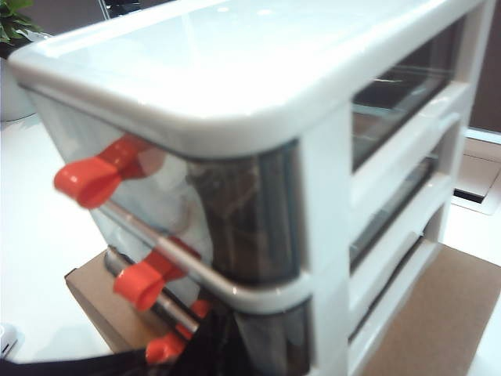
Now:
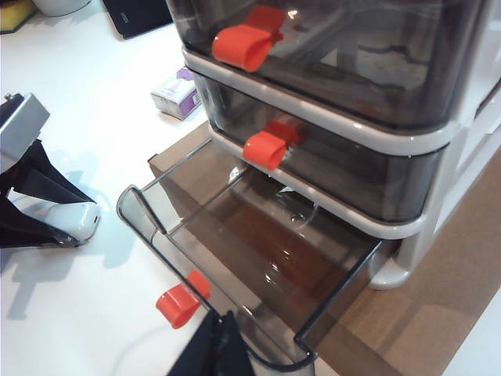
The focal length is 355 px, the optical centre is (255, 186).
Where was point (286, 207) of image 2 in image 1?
hidden
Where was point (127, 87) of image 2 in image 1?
hidden
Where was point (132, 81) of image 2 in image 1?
hidden
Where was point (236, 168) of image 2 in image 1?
hidden
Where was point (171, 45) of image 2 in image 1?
hidden
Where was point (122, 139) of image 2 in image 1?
[54, 247]
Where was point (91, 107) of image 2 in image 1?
[26, 213]
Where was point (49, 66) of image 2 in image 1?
out of view
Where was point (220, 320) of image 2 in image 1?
on the gripper
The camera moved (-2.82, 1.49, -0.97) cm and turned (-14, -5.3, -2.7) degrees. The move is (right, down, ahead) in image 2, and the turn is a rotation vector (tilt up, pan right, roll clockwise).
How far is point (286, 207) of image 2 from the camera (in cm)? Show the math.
In image 1: hidden, so can't triangulate
Depth by eye ≈ 22.9 cm
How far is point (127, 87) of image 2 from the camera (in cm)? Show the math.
In image 1: hidden, so can't triangulate
Depth by eye ≈ 54.7 cm
